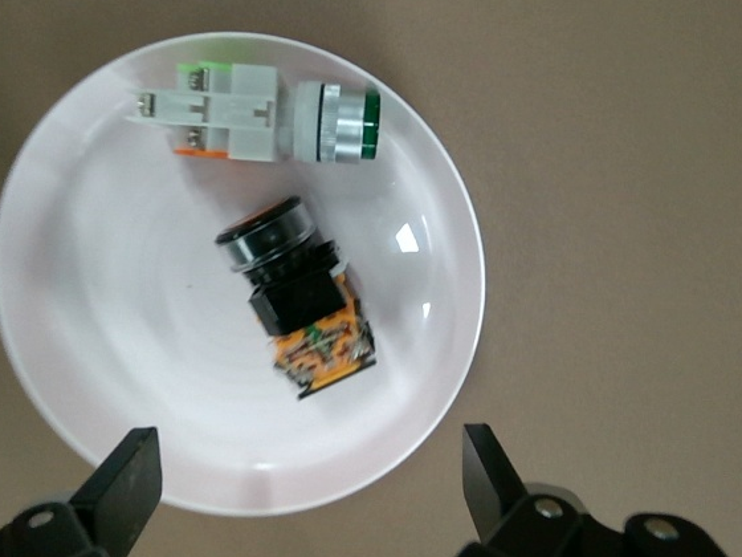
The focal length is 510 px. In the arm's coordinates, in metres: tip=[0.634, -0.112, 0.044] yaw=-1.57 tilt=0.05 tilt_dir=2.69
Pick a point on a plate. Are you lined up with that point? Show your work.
Plate: pixel (127, 324)
Spot straight below the gripper: (316, 395)
Offset right in the image: about -0.079 m
Offset up in the image: about 0.021 m
Image right, in the arm's axes = (cos(yaw), sin(yaw)) = (cos(-1.57), sin(-1.57)) = (0.001, -1.000)
Image up, in the arm's axes = (-sin(yaw), cos(yaw)) = (1.000, 0.001)
Move = offset right * image right + offset up * image up = -0.079 * (0.001, -1.000) + 0.021 * (1.000, 0.001) = (0.021, 0.079) m
New position = tip + move = (0.634, -0.112) + (0.021, 0.079) = (0.655, -0.033) m
Length of the move = sqrt(0.021^2 + 0.079^2) = 0.082 m
Lined up (within 0.02 m)? 0.082 >= 0.02, so no
